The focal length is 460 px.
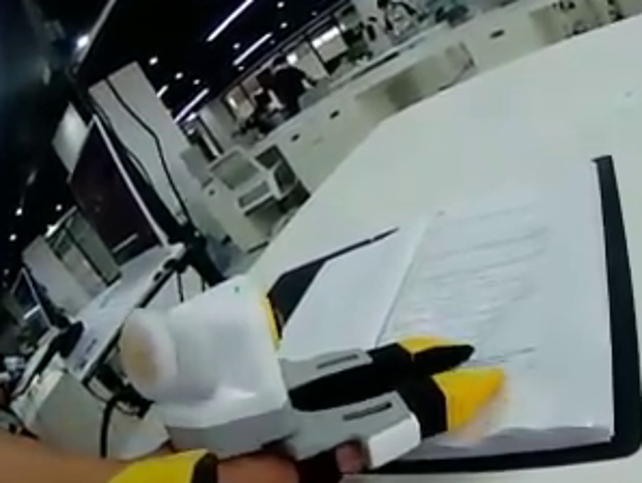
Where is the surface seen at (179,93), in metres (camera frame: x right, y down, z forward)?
(-1.915, -1.867, 5.508)

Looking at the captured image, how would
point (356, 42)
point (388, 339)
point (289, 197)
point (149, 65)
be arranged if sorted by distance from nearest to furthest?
point (388, 339), point (289, 197), point (149, 65), point (356, 42)

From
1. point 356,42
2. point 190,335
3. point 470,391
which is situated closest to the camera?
point 190,335

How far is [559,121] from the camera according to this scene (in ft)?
1.713

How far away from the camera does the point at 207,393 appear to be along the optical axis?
0.193m

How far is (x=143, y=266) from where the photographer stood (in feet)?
2.430

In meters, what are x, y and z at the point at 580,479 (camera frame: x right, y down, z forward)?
(0.116, 0.115, 0.168)

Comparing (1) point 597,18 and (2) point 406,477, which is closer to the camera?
(2) point 406,477

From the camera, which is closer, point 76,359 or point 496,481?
point 496,481

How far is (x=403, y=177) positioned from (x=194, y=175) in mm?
3468

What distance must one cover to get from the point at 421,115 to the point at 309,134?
6.494ft

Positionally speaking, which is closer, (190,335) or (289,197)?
(190,335)

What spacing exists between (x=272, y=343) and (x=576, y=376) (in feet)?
0.515

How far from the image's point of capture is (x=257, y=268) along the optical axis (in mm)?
823

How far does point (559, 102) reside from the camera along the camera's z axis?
58.2 centimetres

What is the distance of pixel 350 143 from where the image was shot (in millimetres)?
2827

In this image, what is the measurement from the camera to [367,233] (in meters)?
0.606

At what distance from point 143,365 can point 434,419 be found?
146 mm

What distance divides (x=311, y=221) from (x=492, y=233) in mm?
493

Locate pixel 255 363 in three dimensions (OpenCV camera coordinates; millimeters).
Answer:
(-31, 53, 197)

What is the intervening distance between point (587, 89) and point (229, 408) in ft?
2.090

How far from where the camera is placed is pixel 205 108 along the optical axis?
5657 millimetres

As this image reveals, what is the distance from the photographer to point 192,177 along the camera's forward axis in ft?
13.183
